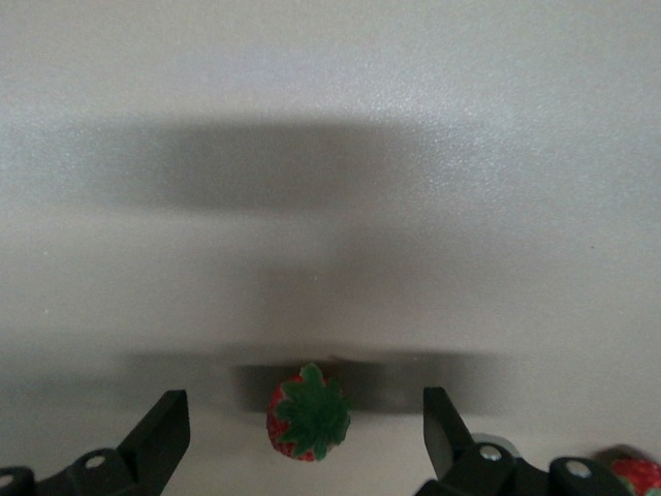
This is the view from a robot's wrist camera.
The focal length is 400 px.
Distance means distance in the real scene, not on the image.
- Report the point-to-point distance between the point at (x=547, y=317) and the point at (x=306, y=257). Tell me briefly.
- I get 93mm.
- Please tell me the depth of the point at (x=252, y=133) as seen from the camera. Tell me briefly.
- About 139mm from the camera.
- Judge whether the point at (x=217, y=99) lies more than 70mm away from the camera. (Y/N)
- Y
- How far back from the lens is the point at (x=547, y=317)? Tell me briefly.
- Close to 149mm.
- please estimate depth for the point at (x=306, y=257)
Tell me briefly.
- About 149mm.
